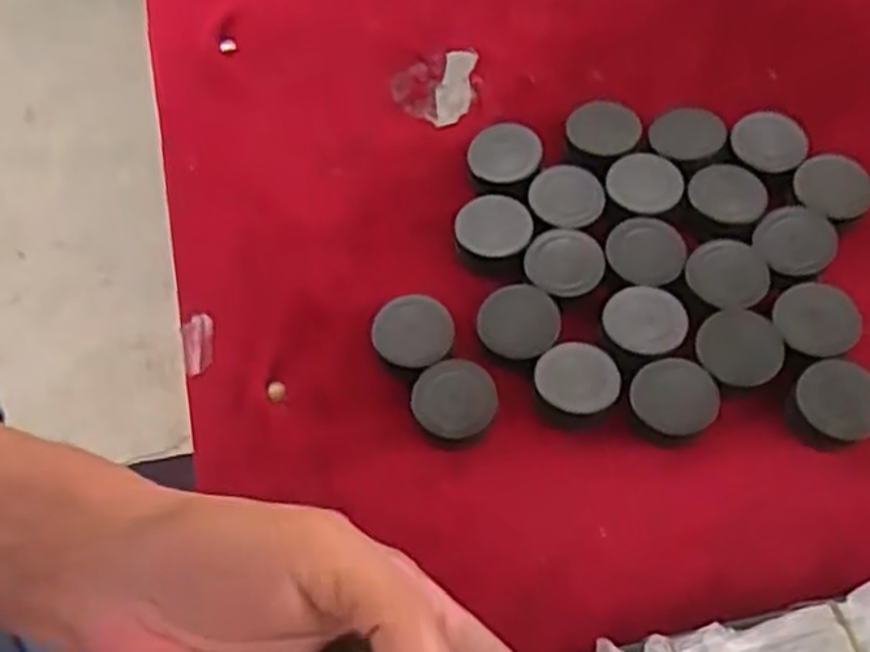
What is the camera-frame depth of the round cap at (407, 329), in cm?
36.1
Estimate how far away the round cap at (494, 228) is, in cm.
38.1
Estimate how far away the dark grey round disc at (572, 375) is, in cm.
34.8
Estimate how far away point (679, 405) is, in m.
0.34
